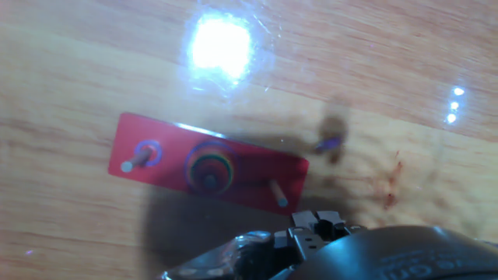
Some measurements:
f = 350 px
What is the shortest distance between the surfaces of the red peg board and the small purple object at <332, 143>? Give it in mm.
15
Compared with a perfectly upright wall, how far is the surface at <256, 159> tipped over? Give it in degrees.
89
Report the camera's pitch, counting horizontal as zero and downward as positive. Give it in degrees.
81
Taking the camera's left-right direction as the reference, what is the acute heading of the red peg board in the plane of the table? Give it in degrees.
15
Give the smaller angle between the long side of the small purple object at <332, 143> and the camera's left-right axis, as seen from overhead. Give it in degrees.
14
